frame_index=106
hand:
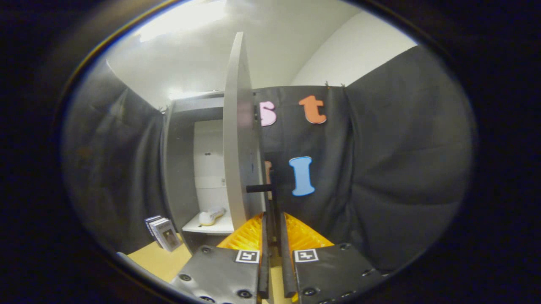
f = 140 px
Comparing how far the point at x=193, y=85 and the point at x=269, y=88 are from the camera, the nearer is the point at x=269, y=88.
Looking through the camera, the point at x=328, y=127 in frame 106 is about 941 millimetres away.
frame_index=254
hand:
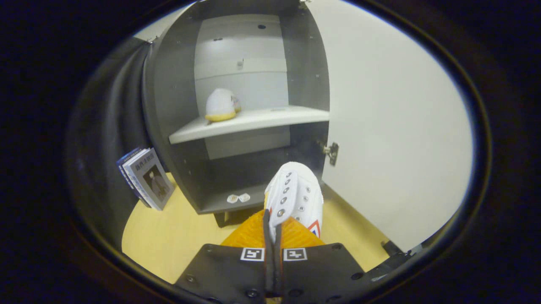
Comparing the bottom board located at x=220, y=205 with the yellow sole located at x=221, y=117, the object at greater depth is the bottom board.
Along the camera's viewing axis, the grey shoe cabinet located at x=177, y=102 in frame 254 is 229 millimetres out.
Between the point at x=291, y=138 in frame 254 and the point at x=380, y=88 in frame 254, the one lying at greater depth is the point at x=291, y=138 in frame 254.
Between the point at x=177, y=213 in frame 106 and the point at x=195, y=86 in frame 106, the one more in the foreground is the point at x=177, y=213 in frame 106.
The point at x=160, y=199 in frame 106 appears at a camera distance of 792 millimetres.
